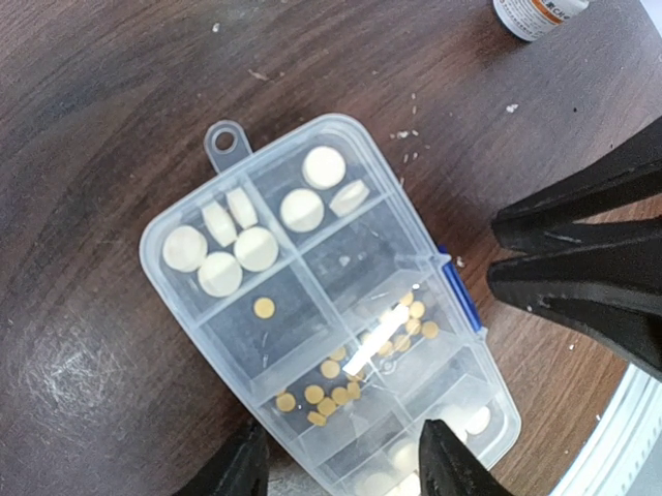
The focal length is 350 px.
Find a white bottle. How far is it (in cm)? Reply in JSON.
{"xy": [530, 20], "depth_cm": 12.3}
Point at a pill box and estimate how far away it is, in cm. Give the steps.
Position in the image: (370, 322)
Edges: (223, 380), (433, 243)
Apparent span = √((433 - 223)² + (380 - 243)²) = 251 px
True span ≈ 6.9 cm
Depth = focal length · true span / apparent span = 350 · 6.9 / 251 = 9.6 cm
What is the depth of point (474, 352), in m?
0.108
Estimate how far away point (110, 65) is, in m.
0.084
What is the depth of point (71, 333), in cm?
8.2
